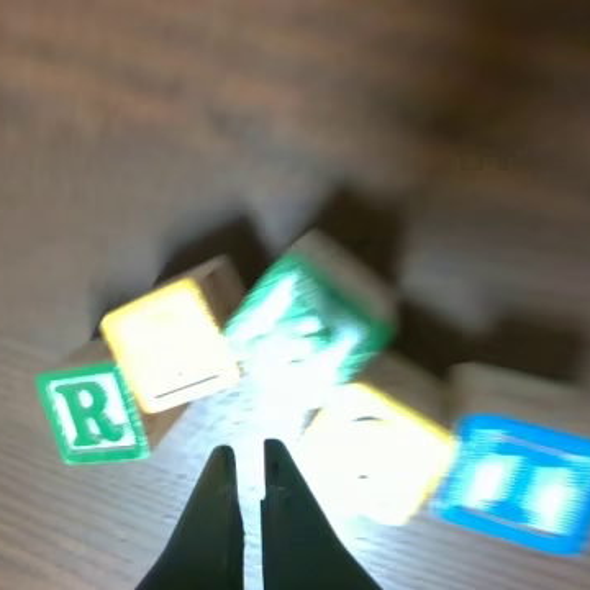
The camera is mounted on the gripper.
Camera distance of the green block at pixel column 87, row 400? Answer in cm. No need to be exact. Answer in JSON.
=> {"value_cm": 15}
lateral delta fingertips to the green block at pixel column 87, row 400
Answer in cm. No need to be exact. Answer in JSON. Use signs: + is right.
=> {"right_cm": -4}
